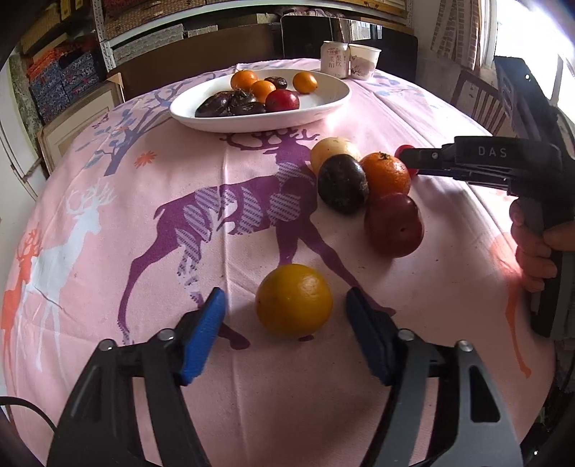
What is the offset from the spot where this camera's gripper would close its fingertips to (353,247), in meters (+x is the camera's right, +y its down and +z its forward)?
(0.046, -0.028, 0.012)

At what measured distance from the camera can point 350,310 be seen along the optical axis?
0.107 metres

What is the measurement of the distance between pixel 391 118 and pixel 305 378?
33.1cm

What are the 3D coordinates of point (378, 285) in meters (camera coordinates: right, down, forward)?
(0.058, 0.030, 0.125)

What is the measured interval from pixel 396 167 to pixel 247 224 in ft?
0.378

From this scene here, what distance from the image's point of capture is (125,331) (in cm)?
10.8

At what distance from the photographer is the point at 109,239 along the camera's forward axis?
0.502ft

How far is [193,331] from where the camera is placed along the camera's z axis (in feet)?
0.248

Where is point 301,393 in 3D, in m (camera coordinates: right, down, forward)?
(0.008, 0.079, 0.091)

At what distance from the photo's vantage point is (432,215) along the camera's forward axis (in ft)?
0.510

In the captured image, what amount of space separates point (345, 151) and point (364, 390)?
0.163 metres

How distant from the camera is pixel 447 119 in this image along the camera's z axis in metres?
0.272

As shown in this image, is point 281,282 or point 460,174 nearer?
point 281,282

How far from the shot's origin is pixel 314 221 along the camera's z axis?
0.157 m

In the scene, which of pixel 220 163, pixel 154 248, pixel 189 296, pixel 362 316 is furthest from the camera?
pixel 220 163

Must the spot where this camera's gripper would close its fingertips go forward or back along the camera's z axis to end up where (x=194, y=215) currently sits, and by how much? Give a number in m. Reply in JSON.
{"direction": "forward", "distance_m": 0.034}

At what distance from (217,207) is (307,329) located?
0.384ft

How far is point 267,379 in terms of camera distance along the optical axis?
9.6 centimetres

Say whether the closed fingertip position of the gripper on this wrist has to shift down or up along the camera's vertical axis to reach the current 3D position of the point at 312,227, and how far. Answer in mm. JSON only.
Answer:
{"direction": "up", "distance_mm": 41}

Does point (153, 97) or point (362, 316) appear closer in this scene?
point (362, 316)

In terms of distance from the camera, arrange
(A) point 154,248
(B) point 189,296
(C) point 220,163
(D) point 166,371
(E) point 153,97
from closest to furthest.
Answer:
(D) point 166,371
(B) point 189,296
(A) point 154,248
(C) point 220,163
(E) point 153,97

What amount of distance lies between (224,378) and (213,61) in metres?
1.259

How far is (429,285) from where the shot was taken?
0.120 metres

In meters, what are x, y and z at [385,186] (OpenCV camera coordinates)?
(0.070, -0.035, 0.140)

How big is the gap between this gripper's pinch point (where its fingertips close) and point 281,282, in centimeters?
3.5

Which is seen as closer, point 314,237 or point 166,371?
point 166,371

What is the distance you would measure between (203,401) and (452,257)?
0.188m
